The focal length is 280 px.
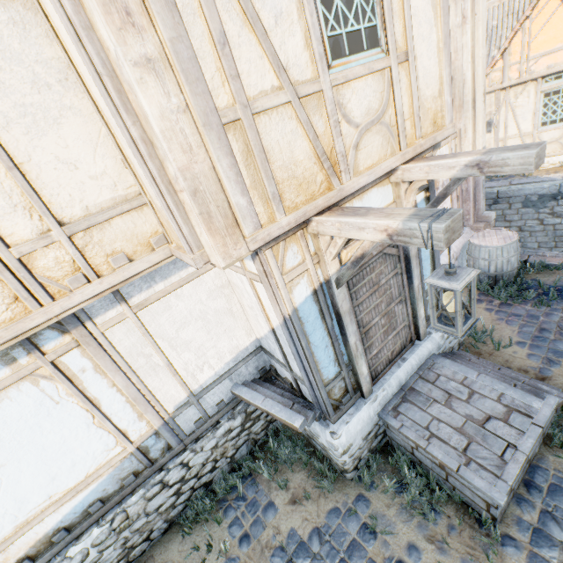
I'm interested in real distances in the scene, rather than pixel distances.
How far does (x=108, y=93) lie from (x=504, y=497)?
5178mm

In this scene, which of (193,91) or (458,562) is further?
(458,562)

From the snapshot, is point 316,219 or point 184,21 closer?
point 184,21

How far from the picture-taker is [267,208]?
251 centimetres

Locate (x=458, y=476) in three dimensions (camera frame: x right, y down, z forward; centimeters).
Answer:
(215, 237, 342)

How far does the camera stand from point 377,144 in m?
3.11

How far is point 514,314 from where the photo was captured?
232 inches

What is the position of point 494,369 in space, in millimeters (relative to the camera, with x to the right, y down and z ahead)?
(3529, 1448, 4656)

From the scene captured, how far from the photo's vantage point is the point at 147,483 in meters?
4.27

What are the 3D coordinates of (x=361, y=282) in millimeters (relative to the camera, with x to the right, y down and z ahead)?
(1061, 17, 3711)

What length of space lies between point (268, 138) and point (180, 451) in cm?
476

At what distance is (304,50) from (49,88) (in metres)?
2.19

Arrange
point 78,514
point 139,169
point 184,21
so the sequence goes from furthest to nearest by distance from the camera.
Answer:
point 78,514 > point 139,169 > point 184,21

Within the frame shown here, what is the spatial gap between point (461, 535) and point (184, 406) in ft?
13.2

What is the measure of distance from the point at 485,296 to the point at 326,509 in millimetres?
5634

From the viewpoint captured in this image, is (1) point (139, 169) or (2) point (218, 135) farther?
(1) point (139, 169)

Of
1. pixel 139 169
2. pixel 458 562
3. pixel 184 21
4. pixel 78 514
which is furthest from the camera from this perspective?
pixel 78 514

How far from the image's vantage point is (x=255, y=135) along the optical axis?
226 cm

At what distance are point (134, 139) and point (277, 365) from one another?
153 inches

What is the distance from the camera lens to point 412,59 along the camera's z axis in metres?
3.05

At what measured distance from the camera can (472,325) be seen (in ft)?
7.89

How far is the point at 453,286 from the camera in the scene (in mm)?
2148

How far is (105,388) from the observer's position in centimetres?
373
